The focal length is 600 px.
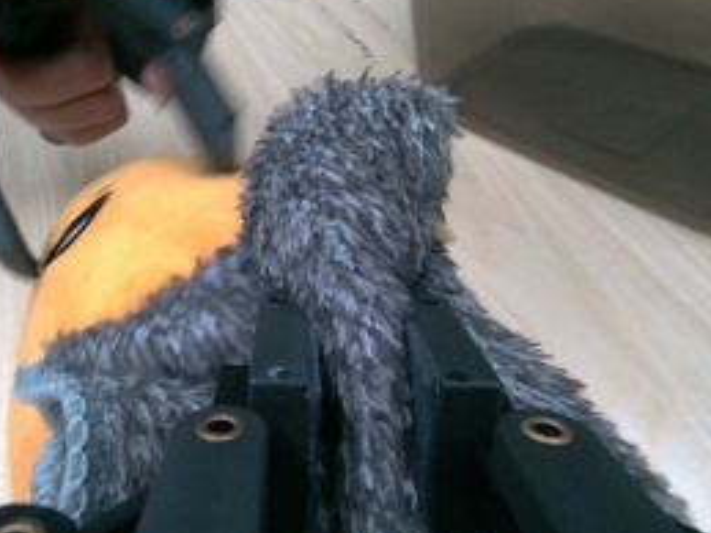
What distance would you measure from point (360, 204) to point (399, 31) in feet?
1.126

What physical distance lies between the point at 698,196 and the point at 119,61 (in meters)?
0.244

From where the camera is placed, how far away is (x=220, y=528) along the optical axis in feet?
0.169

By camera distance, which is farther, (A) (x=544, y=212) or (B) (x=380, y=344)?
(A) (x=544, y=212)

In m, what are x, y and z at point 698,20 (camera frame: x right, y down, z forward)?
(0.175, -0.126, 0.332)

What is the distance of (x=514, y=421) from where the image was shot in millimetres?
71

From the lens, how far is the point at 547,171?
0.966ft

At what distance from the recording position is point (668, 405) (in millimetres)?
207

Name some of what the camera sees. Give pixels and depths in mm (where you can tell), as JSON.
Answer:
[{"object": "round orange plush toy", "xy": [122, 234]}, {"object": "grey fuzzy cloth", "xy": [352, 190], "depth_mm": 96}]

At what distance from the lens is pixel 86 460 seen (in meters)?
0.077

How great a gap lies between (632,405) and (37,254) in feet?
0.848

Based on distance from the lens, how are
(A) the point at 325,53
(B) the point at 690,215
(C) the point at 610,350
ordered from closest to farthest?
(C) the point at 610,350 < (B) the point at 690,215 < (A) the point at 325,53

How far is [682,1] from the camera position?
1.086 feet

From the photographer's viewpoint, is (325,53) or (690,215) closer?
(690,215)

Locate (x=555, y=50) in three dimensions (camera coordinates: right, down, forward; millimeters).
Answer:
(115, -125, 365)

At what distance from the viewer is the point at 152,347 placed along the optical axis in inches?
3.51

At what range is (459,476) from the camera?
0.074 metres

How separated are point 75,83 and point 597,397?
0.703ft
